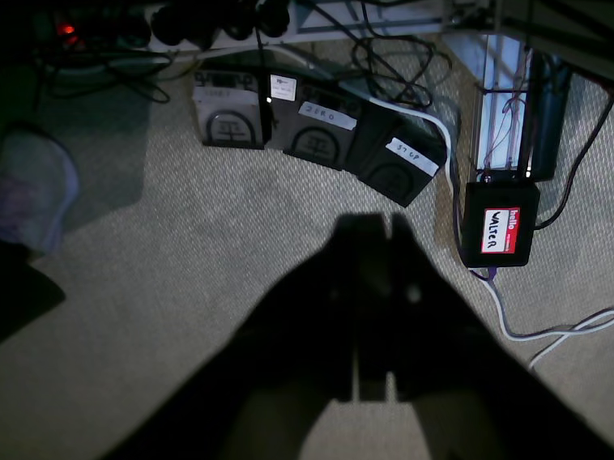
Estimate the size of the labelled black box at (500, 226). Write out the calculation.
True span ≈ 11.5 cm
Endpoints: (500, 181), (500, 266)
Span in the image = 266 - 181 = 85 px
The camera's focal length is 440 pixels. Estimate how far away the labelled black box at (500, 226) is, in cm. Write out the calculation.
Depth = focal length × true span / span in the image = 440 × 11.5 / 85 = 59.5 cm
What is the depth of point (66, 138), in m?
0.599
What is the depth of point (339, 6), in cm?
45.2
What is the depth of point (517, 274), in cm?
70.6
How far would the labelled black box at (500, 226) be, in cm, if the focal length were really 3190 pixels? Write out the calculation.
Depth = focal length × true span / span in the image = 3190 × 11.5 / 85 = 431.6 cm
